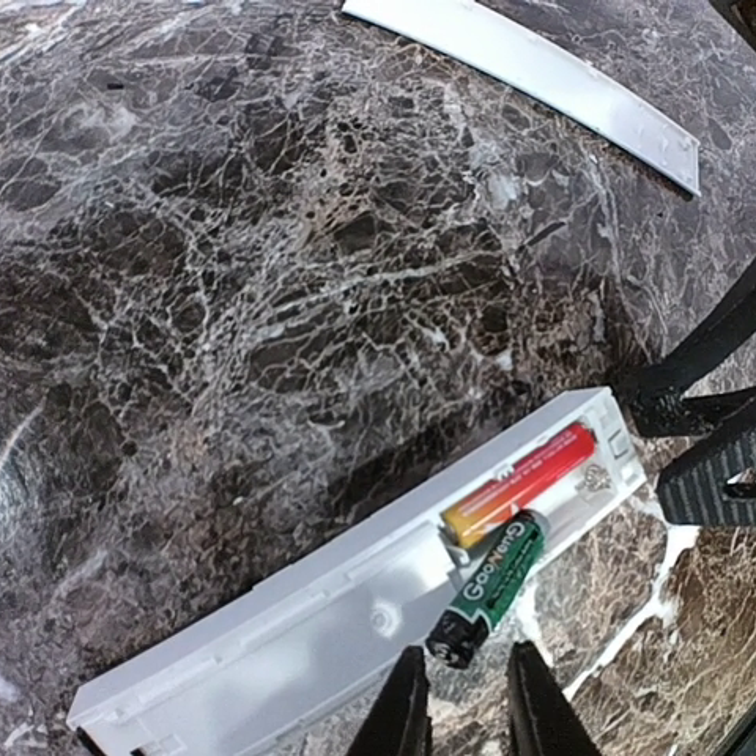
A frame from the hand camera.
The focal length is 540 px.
- Operator question: how far should I jog the arm left/right and up/down to center on the red battery located at (493, 504) (inches)?
= right 0.2, then up 0.5
- lateral delta fingertips to the dark green battery located at (482, 602)
(Unit: inches)
= right 0.1
- Question for the scene: gripper goes 2.9 inches ahead in its facing direction — is the white strip located at (468, 32) still beyond it?
= Yep.
- How far forward of the tool tip is the dark green battery located at (482, 602), along the tool axis (inches)?
= 0.6
- Quick check: fingertips to the red battery located at (493, 504), along the approach axis, how far (inches)?
= 1.4
- Determine, in the wrist camera frame, whether the TCP must shift up or down to point straight at the white strip located at (468, 32).
= up
